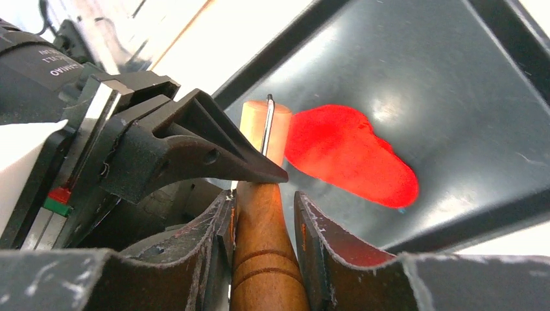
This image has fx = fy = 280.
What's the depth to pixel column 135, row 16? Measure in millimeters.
387 millimeters

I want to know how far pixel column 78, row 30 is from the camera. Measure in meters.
0.455 meters

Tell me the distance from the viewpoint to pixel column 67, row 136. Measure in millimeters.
80 millimeters

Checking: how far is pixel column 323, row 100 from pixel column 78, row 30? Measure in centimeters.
43.9 centimeters

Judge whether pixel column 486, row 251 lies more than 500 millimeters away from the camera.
Nope

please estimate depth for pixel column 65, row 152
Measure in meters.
0.084 meters

